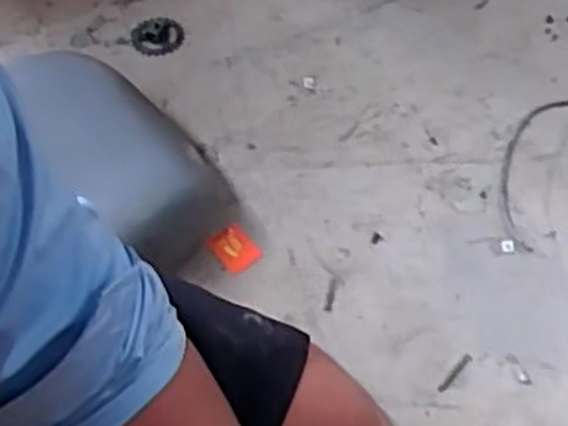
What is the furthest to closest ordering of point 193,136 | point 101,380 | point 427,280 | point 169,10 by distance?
point 169,10 > point 193,136 > point 427,280 > point 101,380

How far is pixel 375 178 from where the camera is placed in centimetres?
118.9

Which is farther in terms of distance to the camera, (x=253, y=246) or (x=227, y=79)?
(x=227, y=79)

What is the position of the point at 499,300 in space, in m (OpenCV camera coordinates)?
(0.281, 0.115, 1.084)

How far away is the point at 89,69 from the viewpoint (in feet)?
3.76

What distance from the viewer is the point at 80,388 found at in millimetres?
378

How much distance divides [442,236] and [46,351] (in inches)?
33.45

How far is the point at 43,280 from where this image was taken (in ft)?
1.15

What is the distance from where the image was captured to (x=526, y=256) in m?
1.12

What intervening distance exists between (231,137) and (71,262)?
86.4 centimetres

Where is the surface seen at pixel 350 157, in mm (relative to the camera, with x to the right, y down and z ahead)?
(96, -81, 1210)

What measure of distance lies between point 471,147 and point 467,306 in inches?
10.52

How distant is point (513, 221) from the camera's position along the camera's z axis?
1.15 meters

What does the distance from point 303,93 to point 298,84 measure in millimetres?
20

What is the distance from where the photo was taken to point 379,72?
1.30 metres

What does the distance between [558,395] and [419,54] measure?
1.896 ft

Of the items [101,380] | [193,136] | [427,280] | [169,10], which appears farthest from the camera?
[169,10]

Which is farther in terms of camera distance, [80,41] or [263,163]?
[80,41]

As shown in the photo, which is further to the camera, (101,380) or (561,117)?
(561,117)

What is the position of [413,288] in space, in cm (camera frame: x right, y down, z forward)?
(17.0, 9.9, 110.1)

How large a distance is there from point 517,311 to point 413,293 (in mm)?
137

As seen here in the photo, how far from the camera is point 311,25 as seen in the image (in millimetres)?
1367

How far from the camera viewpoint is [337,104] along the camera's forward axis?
1.27 m
